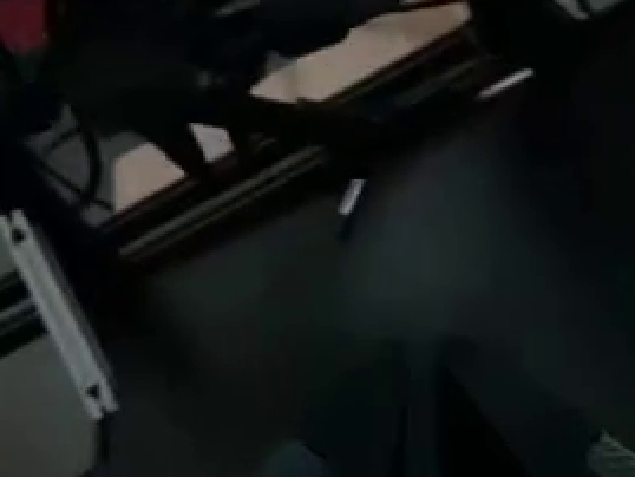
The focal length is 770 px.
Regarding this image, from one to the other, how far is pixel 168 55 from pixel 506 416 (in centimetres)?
27.8

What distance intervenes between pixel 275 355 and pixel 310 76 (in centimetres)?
29.4

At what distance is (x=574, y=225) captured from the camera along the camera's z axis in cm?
43.3

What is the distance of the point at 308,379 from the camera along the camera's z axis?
0.447 m

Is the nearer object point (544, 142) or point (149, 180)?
point (544, 142)

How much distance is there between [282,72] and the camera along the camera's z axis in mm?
700

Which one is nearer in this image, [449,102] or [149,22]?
[149,22]

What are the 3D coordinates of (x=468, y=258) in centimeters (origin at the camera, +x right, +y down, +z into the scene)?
(9.0, 1.2, 45.2)

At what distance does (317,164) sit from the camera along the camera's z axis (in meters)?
0.561

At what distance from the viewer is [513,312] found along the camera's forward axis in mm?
413

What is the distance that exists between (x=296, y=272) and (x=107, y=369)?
14.6cm

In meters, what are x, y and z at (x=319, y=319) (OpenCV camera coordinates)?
(0.002, 0.050, 0.474)

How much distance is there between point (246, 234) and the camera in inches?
22.15

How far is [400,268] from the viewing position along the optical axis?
0.473 m

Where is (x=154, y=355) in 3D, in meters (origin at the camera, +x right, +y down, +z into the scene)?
(-0.110, 0.079, 0.523)

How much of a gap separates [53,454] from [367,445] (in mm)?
487

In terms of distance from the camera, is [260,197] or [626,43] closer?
[626,43]

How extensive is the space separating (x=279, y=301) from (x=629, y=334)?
220mm

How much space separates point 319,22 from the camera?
35.4 centimetres

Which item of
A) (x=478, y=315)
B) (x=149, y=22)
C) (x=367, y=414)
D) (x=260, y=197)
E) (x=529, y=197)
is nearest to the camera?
(x=367, y=414)

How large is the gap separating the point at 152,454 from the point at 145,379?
6.1cm

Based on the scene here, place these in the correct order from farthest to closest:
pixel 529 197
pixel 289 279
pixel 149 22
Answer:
pixel 289 279 → pixel 529 197 → pixel 149 22

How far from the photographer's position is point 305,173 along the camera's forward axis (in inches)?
22.21
